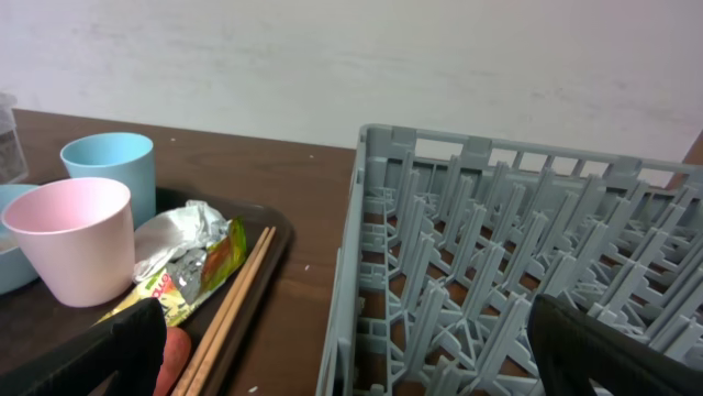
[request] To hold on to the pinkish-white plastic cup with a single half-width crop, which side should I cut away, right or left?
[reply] Right.
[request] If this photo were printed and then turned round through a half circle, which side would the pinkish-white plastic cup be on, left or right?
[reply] Right.
